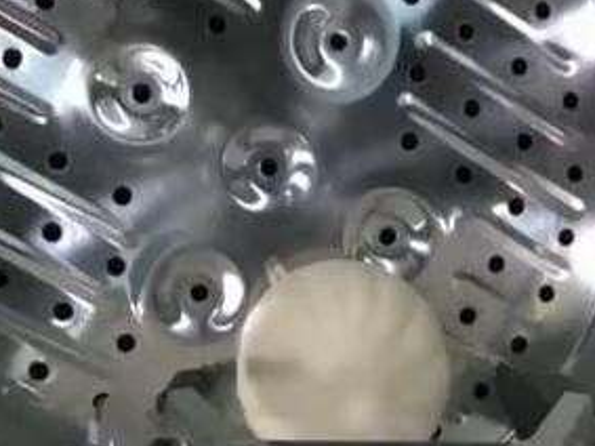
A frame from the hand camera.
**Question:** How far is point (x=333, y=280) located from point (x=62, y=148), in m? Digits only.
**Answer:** 0.104

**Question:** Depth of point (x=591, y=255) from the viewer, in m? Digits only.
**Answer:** 0.261

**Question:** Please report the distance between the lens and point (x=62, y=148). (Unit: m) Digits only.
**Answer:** 0.241

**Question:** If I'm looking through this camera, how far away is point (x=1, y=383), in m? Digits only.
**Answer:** 0.247

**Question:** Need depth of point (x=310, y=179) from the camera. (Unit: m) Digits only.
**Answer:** 0.250

